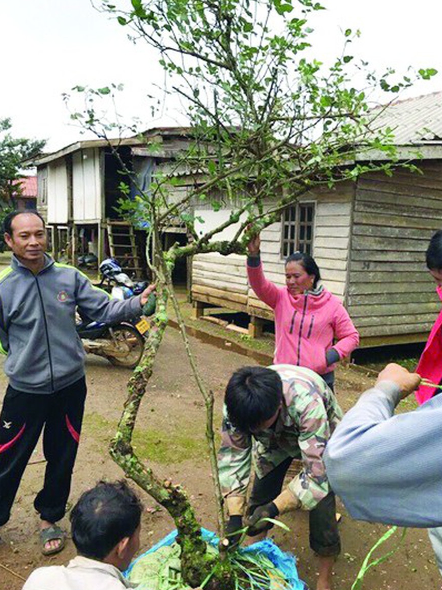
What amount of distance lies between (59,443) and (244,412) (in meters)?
1.55

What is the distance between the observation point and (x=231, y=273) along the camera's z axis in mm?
9758

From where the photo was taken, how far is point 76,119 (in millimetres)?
2277

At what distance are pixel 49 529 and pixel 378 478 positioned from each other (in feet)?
9.03

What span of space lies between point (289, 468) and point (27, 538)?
1.94 meters

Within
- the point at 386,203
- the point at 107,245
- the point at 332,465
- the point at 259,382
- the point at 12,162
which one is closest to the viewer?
the point at 332,465

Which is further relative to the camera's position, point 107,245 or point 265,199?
point 107,245

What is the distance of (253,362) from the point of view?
7.62m

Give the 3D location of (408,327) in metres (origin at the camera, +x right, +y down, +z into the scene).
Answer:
(3.14, 0.55, 7.90)

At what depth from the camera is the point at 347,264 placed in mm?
7108

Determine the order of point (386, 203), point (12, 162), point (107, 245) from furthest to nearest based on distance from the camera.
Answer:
point (12, 162) > point (107, 245) > point (386, 203)

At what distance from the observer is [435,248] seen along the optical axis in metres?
2.13

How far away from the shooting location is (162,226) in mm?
2543

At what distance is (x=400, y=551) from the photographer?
10.1ft

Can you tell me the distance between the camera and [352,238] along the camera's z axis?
708 cm

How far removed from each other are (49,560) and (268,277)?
6.45m

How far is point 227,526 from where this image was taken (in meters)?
2.26

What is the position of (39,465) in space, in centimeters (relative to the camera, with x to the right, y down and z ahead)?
(-152, 144, 400)

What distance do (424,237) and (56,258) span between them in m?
16.0

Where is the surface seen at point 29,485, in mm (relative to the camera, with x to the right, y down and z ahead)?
(-1490, 1488, 3706)

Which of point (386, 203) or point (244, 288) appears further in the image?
point (244, 288)

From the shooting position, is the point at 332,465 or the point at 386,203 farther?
the point at 386,203

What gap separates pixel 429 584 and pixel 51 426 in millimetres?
2474
